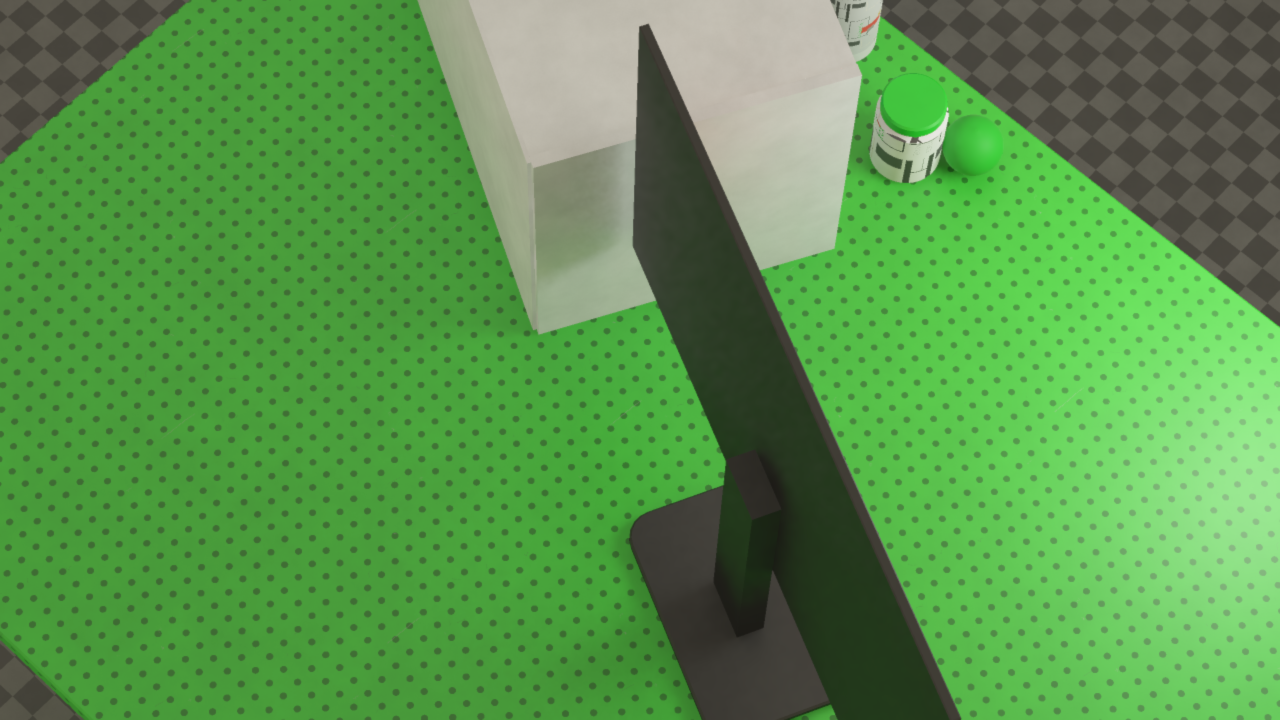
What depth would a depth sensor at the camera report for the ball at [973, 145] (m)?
2.8 m

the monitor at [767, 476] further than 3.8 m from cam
nope

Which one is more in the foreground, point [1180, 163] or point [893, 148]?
point [893, 148]

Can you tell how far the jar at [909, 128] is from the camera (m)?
2.8 m

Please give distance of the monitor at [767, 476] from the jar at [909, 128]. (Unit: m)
0.5 m

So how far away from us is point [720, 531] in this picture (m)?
2.6 m

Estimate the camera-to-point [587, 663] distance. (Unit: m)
2.7 m

